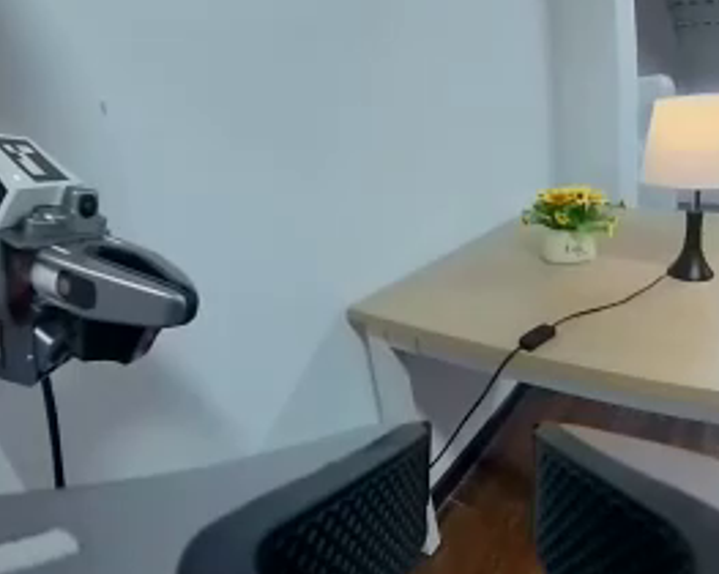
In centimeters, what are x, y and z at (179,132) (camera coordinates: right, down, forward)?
(-25.4, -20.0, 55.2)

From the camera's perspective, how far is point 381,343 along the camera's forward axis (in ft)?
2.681

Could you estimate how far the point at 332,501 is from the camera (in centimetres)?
8.0

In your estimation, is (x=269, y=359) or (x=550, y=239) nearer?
(x=269, y=359)

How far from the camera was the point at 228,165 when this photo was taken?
611mm

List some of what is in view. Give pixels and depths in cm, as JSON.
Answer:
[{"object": "lamp", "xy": [695, 148], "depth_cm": 52.3}]

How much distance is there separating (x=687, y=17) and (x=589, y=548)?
638.5 cm

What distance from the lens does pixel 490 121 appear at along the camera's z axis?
109.0 cm

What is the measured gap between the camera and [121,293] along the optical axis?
26.0 cm

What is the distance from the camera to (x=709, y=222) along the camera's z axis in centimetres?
89.9

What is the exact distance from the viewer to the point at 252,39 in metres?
0.588

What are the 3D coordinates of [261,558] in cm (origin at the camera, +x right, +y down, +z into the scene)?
(-1.8, 4.5, 6.6)

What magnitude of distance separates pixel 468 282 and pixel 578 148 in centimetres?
109.0

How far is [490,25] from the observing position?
1.019 metres

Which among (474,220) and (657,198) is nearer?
(474,220)

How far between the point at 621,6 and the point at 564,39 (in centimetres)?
30.6

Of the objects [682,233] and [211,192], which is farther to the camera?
[682,233]

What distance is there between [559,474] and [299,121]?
2.265 ft
